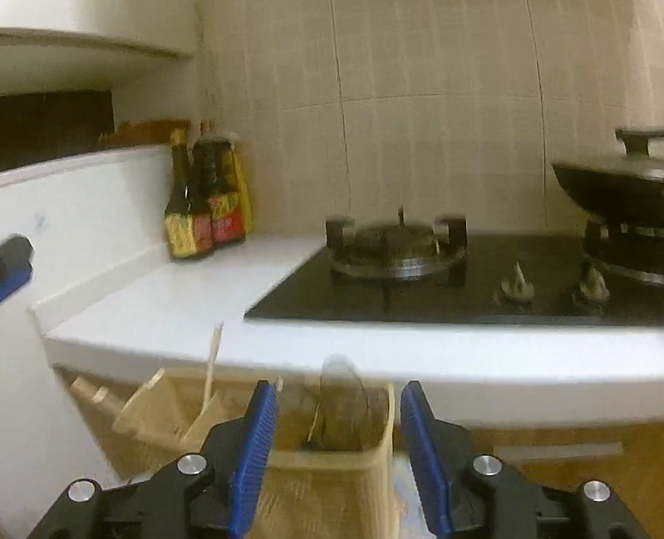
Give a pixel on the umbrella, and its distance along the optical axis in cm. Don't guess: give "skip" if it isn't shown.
skip

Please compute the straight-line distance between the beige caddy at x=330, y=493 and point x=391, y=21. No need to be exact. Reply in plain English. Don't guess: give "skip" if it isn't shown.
I get 87 centimeters.

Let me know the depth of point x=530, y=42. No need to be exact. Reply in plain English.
Estimated at 63 centimeters.

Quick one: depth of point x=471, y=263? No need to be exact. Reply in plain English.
Point x=471, y=263 sits about 54 centimeters away.

